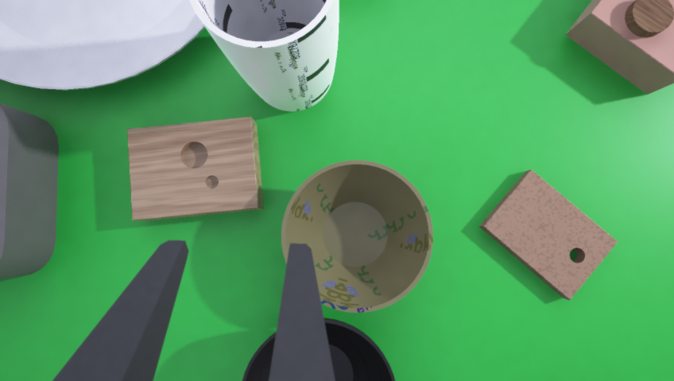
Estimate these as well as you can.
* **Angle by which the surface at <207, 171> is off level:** 1°
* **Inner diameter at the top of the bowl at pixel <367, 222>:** 4 inches
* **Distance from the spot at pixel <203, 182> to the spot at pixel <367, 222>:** 5 inches
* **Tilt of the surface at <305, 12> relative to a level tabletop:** 86°
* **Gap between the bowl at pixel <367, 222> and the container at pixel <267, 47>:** 2 inches
